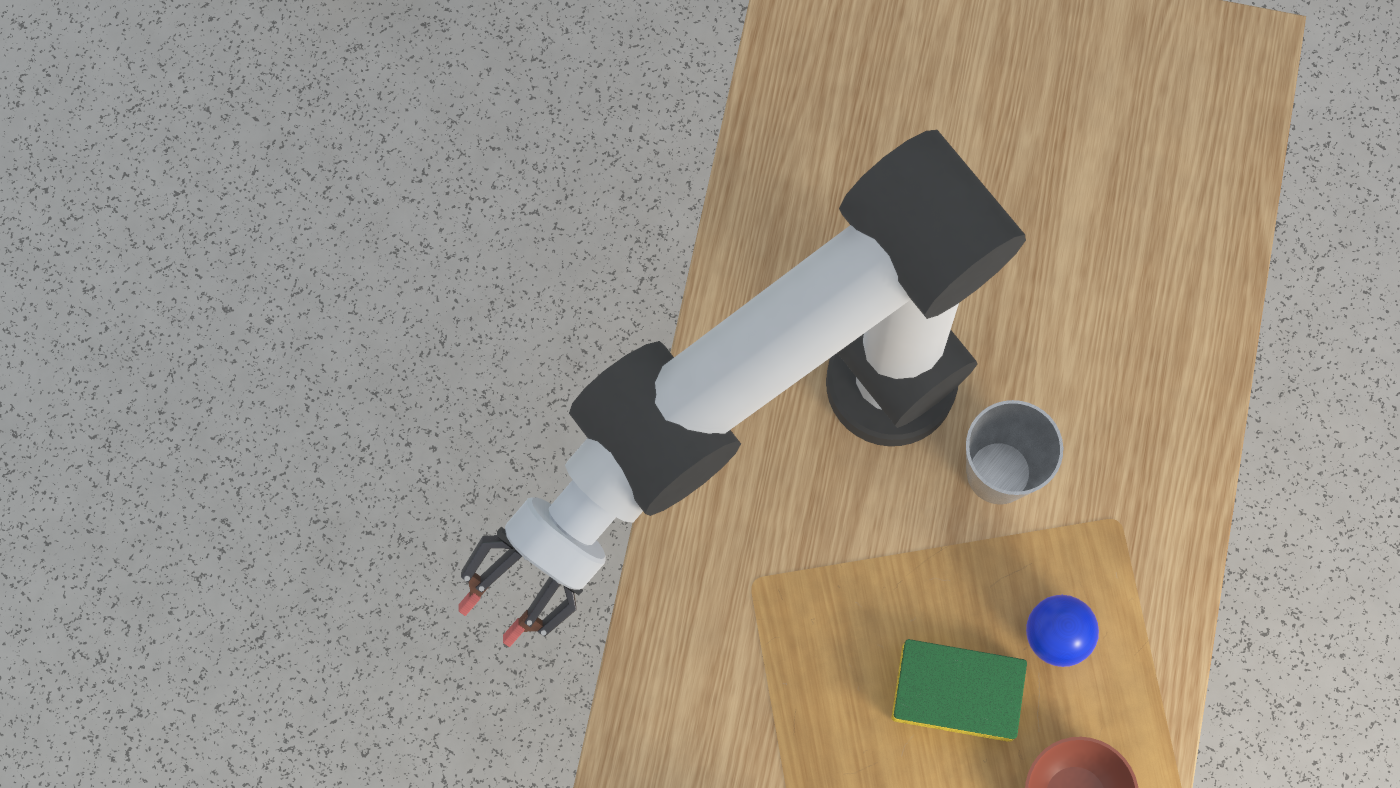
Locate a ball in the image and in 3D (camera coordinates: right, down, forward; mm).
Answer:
(1062, 630), at (332, 217, 1905)

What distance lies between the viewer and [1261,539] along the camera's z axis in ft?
8.64

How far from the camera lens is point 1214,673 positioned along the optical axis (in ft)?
8.49

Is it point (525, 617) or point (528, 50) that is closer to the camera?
point (525, 617)

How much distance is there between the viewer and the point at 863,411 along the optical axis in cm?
199.2

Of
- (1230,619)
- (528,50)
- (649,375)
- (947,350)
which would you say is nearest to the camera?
(649,375)

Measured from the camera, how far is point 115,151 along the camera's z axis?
2773 mm

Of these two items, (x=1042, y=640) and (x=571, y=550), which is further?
(x=1042, y=640)

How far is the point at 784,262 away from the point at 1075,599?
0.44 metres

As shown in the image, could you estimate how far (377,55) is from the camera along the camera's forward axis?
2.81m

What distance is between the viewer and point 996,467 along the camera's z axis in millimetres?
2009

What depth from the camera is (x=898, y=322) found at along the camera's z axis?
1.71m

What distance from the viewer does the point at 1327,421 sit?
8.768 feet

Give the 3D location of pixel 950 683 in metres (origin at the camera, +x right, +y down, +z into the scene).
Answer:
(0.233, 0.269, 1.929)

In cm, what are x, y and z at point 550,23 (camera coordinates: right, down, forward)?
(-20.3, -50.3, 282.0)

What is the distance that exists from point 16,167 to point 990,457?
1457mm

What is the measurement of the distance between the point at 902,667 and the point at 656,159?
3.411ft

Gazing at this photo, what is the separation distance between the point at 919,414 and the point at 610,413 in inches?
15.89
